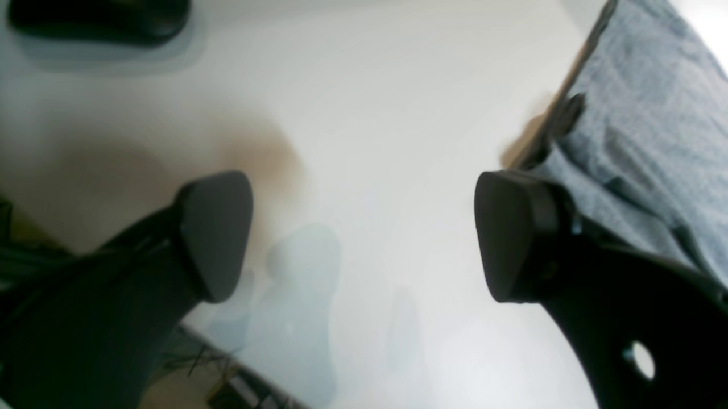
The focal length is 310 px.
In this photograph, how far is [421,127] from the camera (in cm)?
22.5

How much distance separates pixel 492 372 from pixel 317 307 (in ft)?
0.369

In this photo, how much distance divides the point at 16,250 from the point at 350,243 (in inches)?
6.78

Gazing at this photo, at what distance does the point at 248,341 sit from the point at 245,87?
0.158m

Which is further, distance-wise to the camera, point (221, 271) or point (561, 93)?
point (561, 93)

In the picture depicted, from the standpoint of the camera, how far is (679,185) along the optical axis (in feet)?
0.879

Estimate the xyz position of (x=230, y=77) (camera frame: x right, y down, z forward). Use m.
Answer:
(-0.093, -0.087, 0.206)

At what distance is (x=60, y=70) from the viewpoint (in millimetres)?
182

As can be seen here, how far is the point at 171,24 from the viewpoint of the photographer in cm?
19.5

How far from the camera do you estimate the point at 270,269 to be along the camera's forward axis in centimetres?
17.7

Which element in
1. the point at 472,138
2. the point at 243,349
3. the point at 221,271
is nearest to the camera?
the point at 221,271

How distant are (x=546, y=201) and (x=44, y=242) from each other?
227mm

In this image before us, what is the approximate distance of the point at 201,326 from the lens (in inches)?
6.39

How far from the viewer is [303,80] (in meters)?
0.217

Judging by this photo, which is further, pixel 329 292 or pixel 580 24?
pixel 580 24

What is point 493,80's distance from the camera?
252mm

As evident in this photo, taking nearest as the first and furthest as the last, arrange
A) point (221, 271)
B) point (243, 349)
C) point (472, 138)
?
point (221, 271)
point (243, 349)
point (472, 138)

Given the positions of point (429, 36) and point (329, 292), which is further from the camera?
point (429, 36)

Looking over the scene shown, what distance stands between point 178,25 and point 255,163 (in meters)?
0.105

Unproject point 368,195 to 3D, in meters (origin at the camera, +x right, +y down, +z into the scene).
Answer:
(-0.001, -0.008, 0.202)

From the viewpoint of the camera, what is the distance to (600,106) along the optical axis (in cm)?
27.1

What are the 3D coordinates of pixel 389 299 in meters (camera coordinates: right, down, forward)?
(0.012, 0.055, 0.186)

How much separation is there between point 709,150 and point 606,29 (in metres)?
0.155
